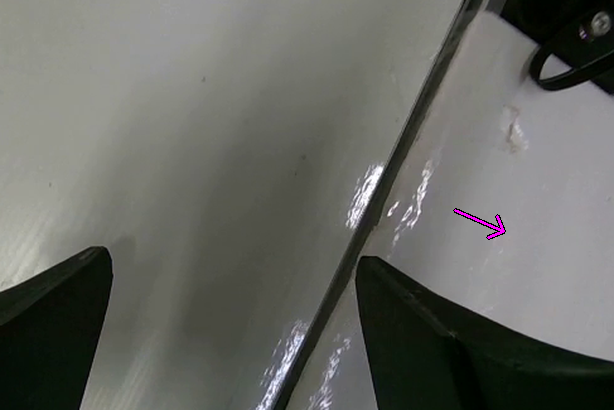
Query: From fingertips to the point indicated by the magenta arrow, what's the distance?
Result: Approx. 131 mm.
